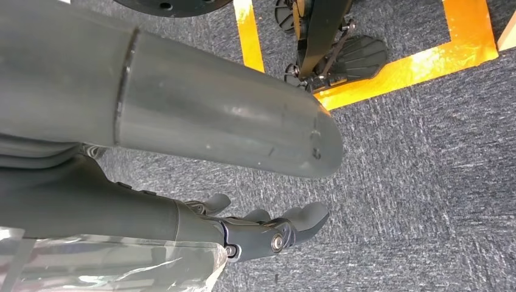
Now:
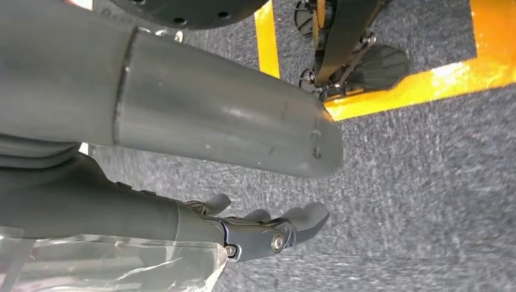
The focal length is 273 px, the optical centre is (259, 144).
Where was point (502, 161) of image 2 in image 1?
[482, 137]
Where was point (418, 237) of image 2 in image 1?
[410, 218]
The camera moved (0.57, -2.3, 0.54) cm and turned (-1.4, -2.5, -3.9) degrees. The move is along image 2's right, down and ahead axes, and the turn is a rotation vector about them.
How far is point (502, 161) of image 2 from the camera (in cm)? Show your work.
Same point in image 1: (482, 137)
Lens distortion: small
With the camera's turn undone = (482, 137) rotated by (1.4, 2.5, 3.9) degrees = (503, 146)
Disparity in y = 146 - 161 = -15 px
Pixels from centre = 146 - 144 = 2 px
Depth = (focal length * move down - pixels from centre * move ahead) / disparity = (273 * (-2.3) - 2 * 0.54) / (-15) = (-627.9 - 1.08) / (-15) = -628.98 / (-15) = 41.9 cm
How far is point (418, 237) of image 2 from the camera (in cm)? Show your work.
Same point in image 1: (410, 218)
Lens distortion: small
With the camera's turn undone = (410, 218) rotated by (1.4, 2.5, 3.9) degrees = (420, 223)
Disparity in y = 223 - 237 = -14 px
Pixels from centre = 223 - 144 = 79 px
Depth = (focal length * move down - pixels from centre * move ahead) / disparity = (273 * (-2.3) - 79 * 0.54) / (-14) = (-627.9 - 42.66) / (-14) = -670.56 / (-14) = 47.9 cm
